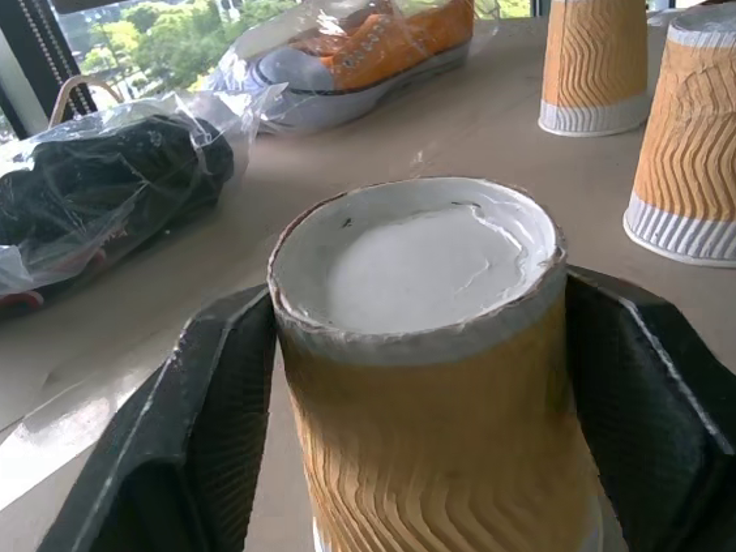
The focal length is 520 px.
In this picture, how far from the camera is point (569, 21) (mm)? Its depth is about 301 millimetres.
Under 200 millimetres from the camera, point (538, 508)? yes
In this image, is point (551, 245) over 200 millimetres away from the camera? no
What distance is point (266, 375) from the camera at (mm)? It's roughly 94 millimetres from the lens.
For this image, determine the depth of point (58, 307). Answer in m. 0.259 metres, roughly.
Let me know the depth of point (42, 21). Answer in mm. Point (42, 21) sits about 586 millimetres away.
